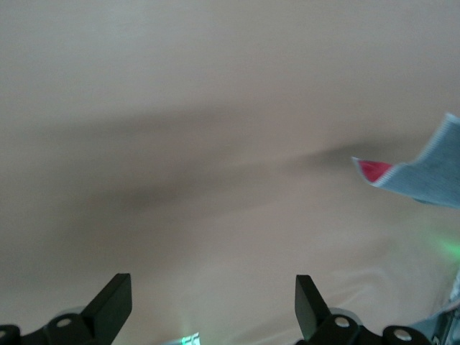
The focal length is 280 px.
<question>What is the full left/right, up/down, forward/back move of the jaws toward the towel near (428,179)? Answer in a sentence.</question>
<answer>Move the gripper 239 mm to the right, 44 mm up and 162 mm forward.</answer>
